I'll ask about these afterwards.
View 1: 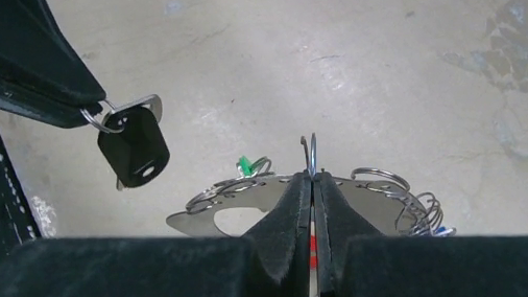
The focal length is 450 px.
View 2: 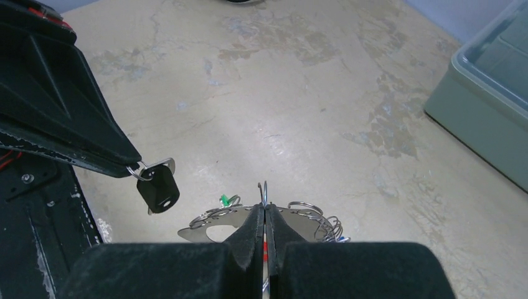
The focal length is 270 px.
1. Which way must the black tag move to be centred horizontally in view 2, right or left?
Right.
